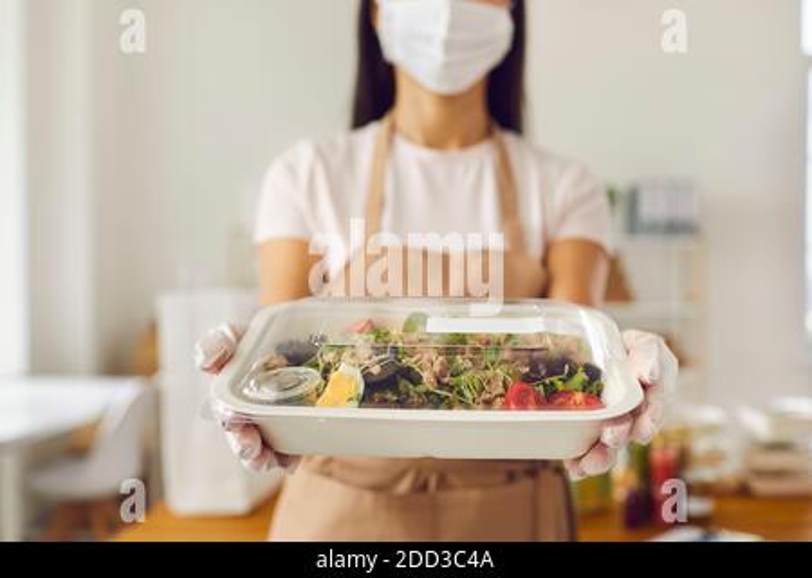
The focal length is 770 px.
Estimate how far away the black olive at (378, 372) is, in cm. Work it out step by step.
Edges: (362, 369), (399, 369)
Physical size ≈ 2.0 cm
Size in the image = 399 − 362 = 37 px
Distance = focal length × physical size / size in the image = 770 × 2.0 / 37 = 41.6 cm
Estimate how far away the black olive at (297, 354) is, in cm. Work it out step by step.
Edges: (275, 350), (317, 352)
Physical size ≈ 2.3 cm
Size in the image = √((317 − 275)² + (352 − 350)²) = 42 px
Distance = focal length × physical size / size in the image = 770 × 2.3 / 42 = 42.2 cm
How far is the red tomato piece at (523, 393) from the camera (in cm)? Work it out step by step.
Edges: (501, 402), (544, 402)
Physical size ≈ 2.2 cm
Size in the image = 544 − 501 = 43 px
Distance = focal length × physical size / size in the image = 770 × 2.2 / 43 = 39.4 cm
